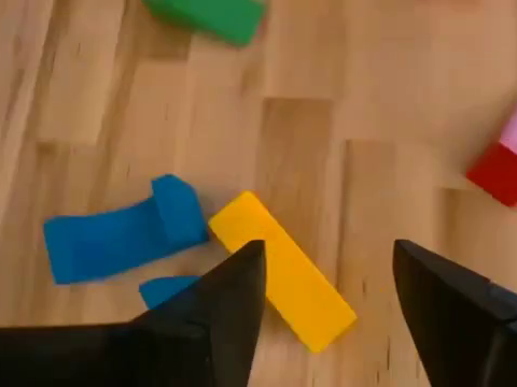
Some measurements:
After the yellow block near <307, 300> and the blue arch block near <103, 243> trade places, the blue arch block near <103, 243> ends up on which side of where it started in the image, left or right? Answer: right
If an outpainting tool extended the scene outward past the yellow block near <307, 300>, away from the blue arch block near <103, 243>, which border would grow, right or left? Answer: right
